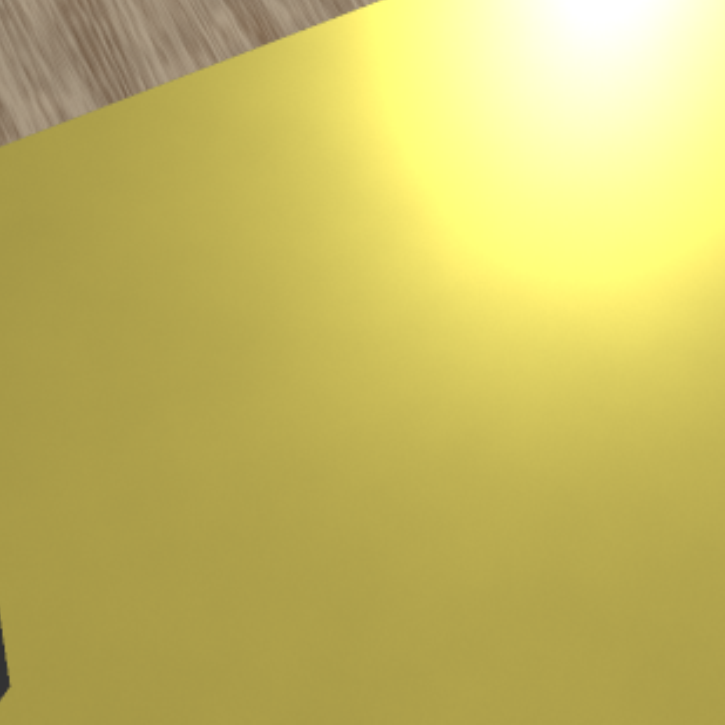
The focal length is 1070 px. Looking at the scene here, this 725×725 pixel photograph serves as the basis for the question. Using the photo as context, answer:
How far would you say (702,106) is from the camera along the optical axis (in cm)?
24.6

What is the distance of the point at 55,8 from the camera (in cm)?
110.6

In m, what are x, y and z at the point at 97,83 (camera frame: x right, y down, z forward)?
(-0.248, -0.260, 1.063)

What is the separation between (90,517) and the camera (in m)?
0.211

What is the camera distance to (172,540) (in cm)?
20.7

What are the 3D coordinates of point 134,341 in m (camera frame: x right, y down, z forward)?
(-0.047, -0.004, 0.227)

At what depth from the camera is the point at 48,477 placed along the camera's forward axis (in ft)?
0.705

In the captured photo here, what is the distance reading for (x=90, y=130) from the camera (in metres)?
0.252

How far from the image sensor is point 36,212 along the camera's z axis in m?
0.243

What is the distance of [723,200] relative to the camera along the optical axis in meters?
0.234

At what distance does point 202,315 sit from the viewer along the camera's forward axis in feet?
0.751
